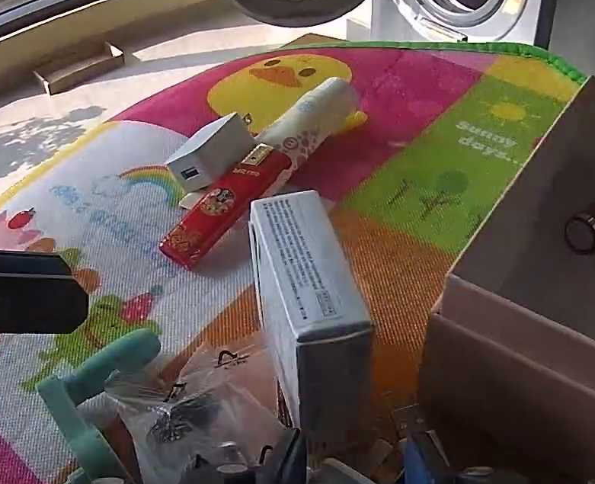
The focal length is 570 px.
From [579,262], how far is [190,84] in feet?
1.03

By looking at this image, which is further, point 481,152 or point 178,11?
point 178,11

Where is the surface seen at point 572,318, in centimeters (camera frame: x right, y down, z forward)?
(12.5, 3.3, 23.5)

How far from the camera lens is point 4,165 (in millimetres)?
1444

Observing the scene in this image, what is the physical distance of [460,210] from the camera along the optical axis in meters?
0.30

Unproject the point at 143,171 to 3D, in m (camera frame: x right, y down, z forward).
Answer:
(-0.095, -0.045, 0.339)

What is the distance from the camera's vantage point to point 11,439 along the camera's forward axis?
8.23 inches

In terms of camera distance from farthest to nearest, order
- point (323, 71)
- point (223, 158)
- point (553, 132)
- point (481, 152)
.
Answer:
point (323, 71) → point (481, 152) → point (223, 158) → point (553, 132)

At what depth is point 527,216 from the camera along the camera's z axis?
0.813ft

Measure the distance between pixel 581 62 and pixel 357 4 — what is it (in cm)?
67.6

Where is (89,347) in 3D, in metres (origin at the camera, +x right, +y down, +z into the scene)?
(-0.096, 0.046, 0.244)

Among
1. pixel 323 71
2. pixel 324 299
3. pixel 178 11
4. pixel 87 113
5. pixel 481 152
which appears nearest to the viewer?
pixel 324 299

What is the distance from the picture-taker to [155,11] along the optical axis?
1985mm

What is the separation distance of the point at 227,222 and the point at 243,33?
6.055 feet

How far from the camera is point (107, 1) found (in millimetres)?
1867

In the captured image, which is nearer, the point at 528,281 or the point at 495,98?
the point at 528,281

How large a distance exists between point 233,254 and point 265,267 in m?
0.10

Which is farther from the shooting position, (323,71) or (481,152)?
(323,71)

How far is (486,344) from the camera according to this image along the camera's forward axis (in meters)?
0.17

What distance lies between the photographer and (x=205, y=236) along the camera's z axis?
0.28 metres

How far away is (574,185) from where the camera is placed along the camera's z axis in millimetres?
300

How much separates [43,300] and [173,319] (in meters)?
0.09

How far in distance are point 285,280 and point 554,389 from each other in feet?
0.30
